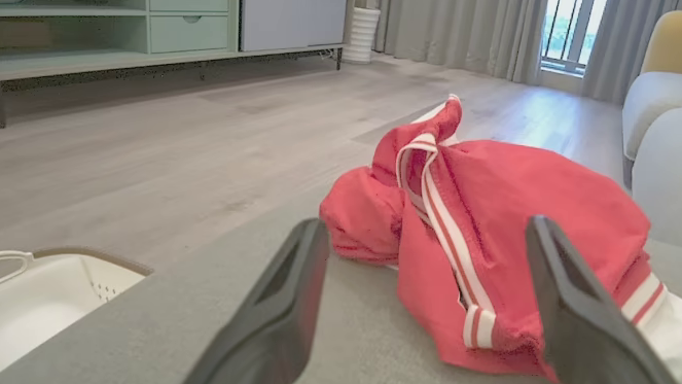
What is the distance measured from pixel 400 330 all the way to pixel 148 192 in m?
1.141

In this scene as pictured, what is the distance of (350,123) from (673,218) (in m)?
1.448

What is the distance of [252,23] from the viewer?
2.330 m

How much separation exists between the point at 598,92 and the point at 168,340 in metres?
3.670

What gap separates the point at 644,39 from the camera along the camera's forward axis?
308.5 cm

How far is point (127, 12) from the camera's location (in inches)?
72.83

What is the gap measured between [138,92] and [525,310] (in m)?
2.106

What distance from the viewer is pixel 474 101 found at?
8.943 feet

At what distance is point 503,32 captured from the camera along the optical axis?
11.703ft

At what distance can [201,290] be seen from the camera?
0.345 m

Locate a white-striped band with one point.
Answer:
(451, 253)

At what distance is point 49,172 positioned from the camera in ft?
4.497

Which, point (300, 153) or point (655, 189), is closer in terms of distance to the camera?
point (655, 189)

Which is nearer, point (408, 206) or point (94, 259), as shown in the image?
point (408, 206)

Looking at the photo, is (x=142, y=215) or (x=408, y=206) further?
(x=142, y=215)

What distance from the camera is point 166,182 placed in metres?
1.374

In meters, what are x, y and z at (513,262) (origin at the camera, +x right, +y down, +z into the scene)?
(0.102, 0.042, 0.286)

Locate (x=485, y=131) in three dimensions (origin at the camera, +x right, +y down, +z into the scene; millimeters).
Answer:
(639, -271, 2165)
